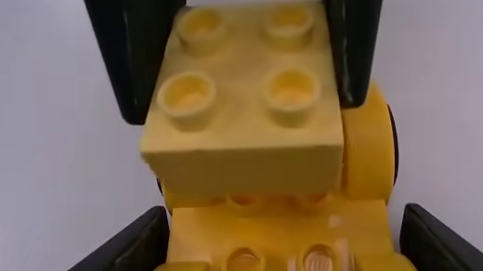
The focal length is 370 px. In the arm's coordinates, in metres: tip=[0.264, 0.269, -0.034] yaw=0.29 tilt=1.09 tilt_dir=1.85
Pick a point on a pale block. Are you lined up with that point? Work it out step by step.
Pale block: at (241, 75)
Going straight down, the gripper lands at: (287, 226)
Offset right in the image: about -0.009 m
Offset up in the image: about 0.015 m
Image right, in the arm's axes = (cos(yaw), sin(yaw)) = (cos(0.29), sin(0.29)) = (0.958, 0.286)
Image up, in the arm's axes = (-sin(yaw), cos(yaw)) = (-0.286, 0.958)
Move = offset right * image right + offset up * image up = -0.009 * (0.958, 0.286) + 0.015 * (-0.286, 0.958) = (-0.013, 0.012) m
Goal = tip + move = (0.264, 0.269) + (-0.013, 0.012) = (0.251, 0.281) m
Length of the move = sqrt((-0.013)^2 + 0.012^2) = 0.018 m
Lined up (within 0.02 m)? 0.018 < 0.02, so yes
